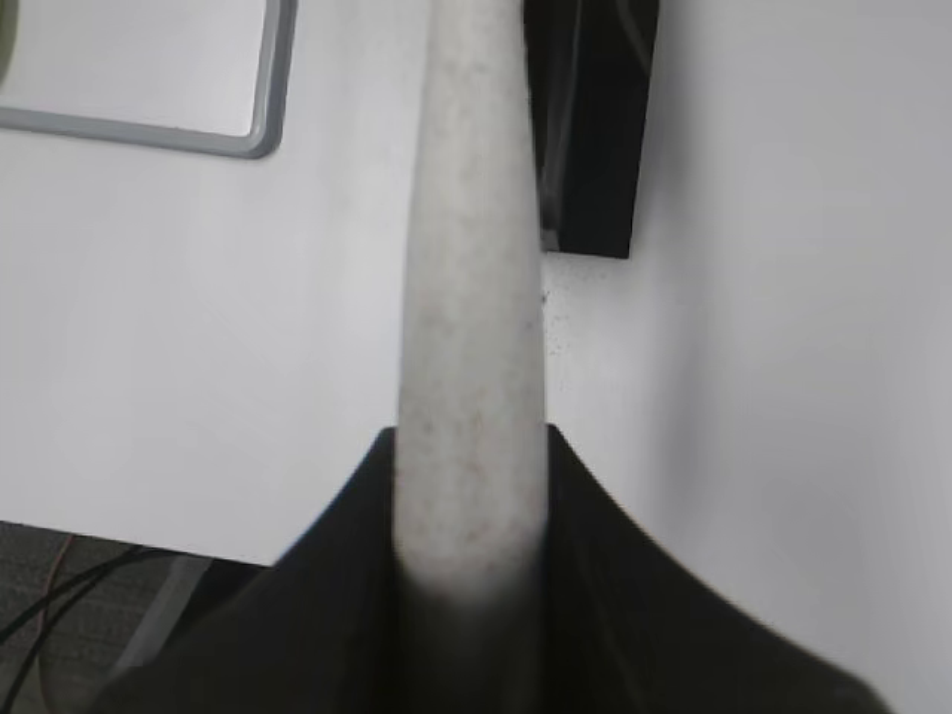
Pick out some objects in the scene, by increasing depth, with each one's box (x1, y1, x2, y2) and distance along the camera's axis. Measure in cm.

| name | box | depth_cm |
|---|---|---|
| black box | [524, 0, 657, 259] | 29.1 |
| white tray | [0, 0, 296, 159] | 34.6 |

